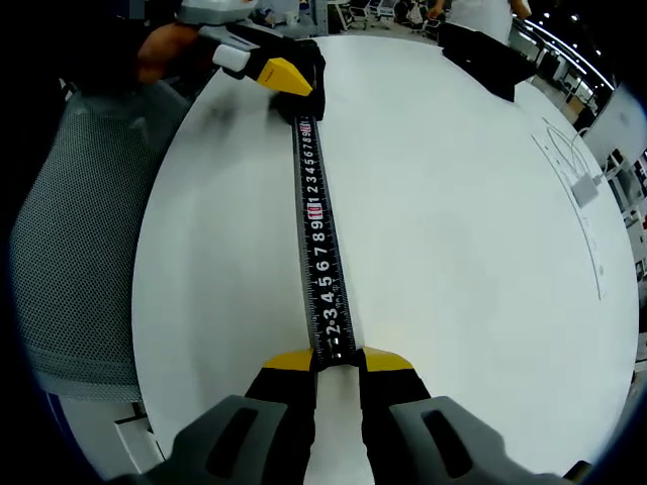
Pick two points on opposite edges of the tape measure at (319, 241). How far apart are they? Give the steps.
True span ≈ 2.3 cm
Endpoints: (300, 244), (336, 239)
Span in the image = √((336 - 300)² + (244 - 239)²) = 36 px
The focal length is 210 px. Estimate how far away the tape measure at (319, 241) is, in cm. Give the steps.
Distance = focal length × true span / span in the image = 210 × 2.3 / 36 = 13.4 cm
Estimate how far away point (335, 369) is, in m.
0.12
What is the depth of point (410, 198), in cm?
16.3
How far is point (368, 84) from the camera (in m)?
0.23
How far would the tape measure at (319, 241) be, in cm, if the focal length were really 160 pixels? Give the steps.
Distance = focal length × true span / span in the image = 160 × 2.3 / 36 = 10.2 cm
